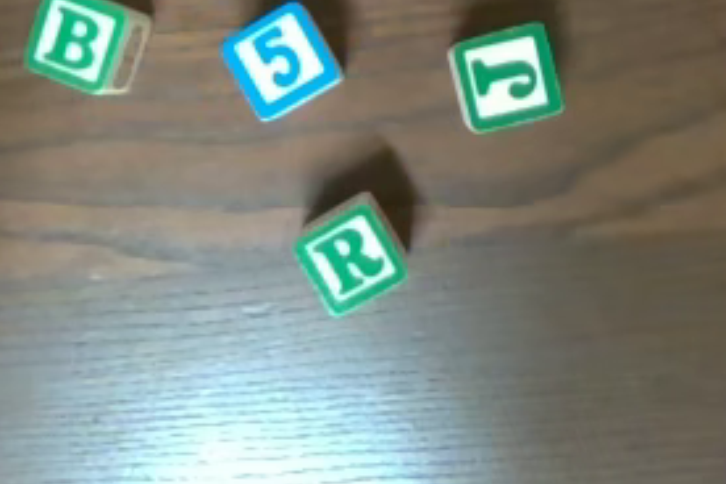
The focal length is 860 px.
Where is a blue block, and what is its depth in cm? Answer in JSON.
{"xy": [280, 56], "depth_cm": 28.2}
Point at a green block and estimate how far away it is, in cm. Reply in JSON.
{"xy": [351, 251], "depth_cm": 28.7}
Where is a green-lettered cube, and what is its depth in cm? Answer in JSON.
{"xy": [88, 46], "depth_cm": 28.8}
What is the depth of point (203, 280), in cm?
32.4
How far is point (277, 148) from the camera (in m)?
0.317
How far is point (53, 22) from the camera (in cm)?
28.8
